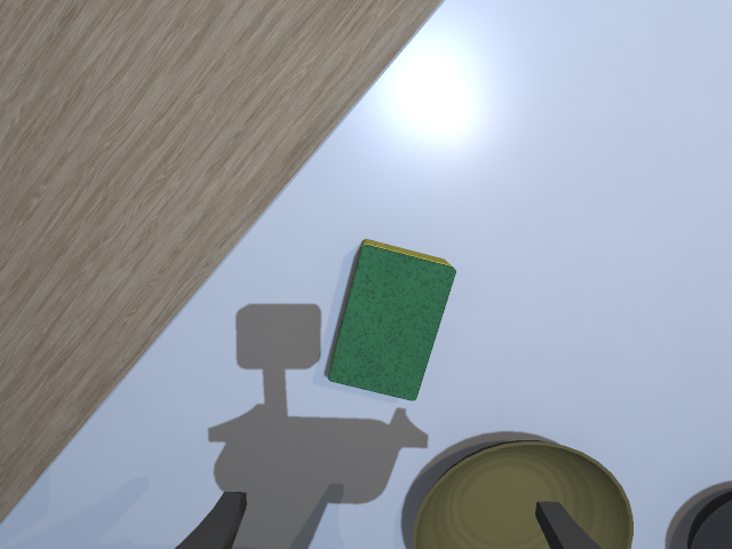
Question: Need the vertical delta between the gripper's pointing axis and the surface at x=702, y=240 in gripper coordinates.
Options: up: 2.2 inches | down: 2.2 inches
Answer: up: 2.2 inches

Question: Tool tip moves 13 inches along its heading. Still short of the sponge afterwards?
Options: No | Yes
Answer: No

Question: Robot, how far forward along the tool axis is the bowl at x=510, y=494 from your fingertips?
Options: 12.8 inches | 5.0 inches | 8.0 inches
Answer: 8.0 inches

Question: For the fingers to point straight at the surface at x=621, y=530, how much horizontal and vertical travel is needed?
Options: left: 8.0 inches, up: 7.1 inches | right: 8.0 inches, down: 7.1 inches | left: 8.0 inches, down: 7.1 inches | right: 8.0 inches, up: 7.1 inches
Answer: right: 8.0 inches, down: 7.1 inches

